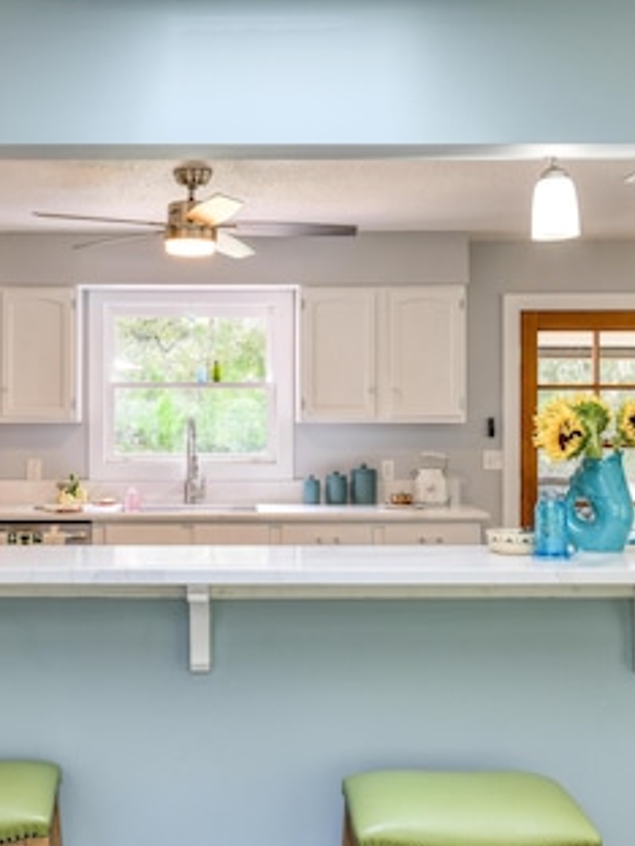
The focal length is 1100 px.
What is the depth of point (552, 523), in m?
2.451
